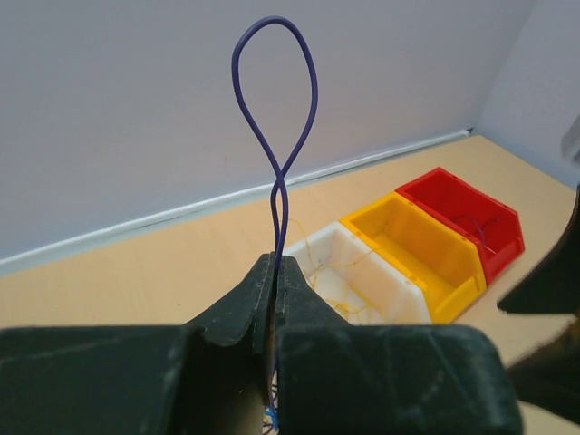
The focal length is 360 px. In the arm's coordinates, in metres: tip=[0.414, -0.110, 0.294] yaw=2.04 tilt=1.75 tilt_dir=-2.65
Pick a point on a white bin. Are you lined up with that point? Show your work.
White bin: pixel (357, 283)
Going straight down, the gripper lands: below the image
Gap right in the image ≈ 0.109 m
Gap up in the image ≈ 0.202 m
Image right, in the arm's axes = (cos(yaw), sin(yaw)) = (cos(2.04), sin(2.04)) = (-0.452, 0.892)
Image up, in the arm's axes = (-sin(yaw), cos(yaw)) = (-0.892, -0.452)
Move = gap right × image right + gap up × image up = 0.109 × (-0.452, 0.892) + 0.202 × (-0.892, -0.452) = (-0.229, 0.006) m
Target = tip + move = (0.414, -0.110) + (-0.229, 0.006) = (0.185, -0.104) m
Distance to move = √((-0.229)² + 0.006²) = 0.229 m
Lined up (within 0.02 m)? 0.229 ≥ 0.02, so no
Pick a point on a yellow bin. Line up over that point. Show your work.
Yellow bin: pixel (433, 256)
Going straight down, the gripper lands: below the image
Gap right in the image ≈ 0.225 m
Gap up in the image ≈ 0.251 m
Image right, in the arm's axes = (cos(yaw), sin(yaw)) = (cos(2.04), sin(2.04)) = (-0.452, 0.892)
Image up, in the arm's axes = (-sin(yaw), cos(yaw)) = (-0.892, -0.452)
Move = gap right × image right + gap up × image up = 0.225 × (-0.452, 0.892) + 0.251 × (-0.892, -0.452) = (-0.326, 0.087) m
Target = tip + move = (0.414, -0.110) + (-0.326, 0.087) = (0.088, -0.023) m
Distance to move = √((-0.326)² + 0.087²) = 0.337 m
Lined up before the move (within 0.02 m)? 0.337 ≥ 0.02, so no
